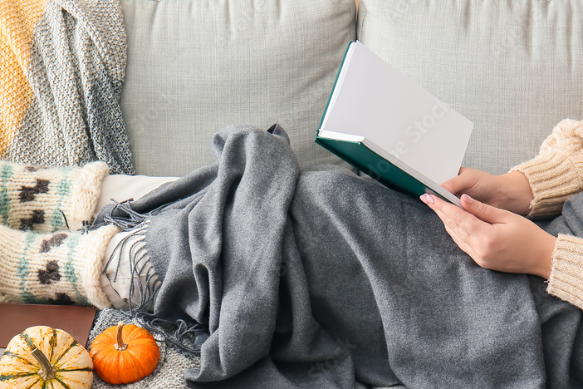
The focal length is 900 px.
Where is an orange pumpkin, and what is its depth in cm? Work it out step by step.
Position in the image: (124, 354)
Opposite edges: (91, 357), (159, 349)
Span in pixels = sqrt((159 - 91)**2 + (357 - 349)**2) = 68 px
Actual span ~ 7.7 cm
Depth = focal length * actual span / span in pixels = 900 * 7.7 / 68 = 101.9 cm
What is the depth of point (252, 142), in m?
1.12
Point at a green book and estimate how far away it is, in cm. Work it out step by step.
Position in the image: (392, 127)
Opposite edges: (335, 79), (458, 199)
Span in pixels = sqrt((458 - 335)**2 + (199 - 79)**2) = 172 px
Actual span ~ 20.4 cm
Depth = focal length * actual span / span in pixels = 900 * 20.4 / 172 = 106.7 cm
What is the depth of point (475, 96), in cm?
135.3
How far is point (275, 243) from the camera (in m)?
1.04
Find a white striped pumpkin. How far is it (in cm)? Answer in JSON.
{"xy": [44, 372], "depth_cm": 95.8}
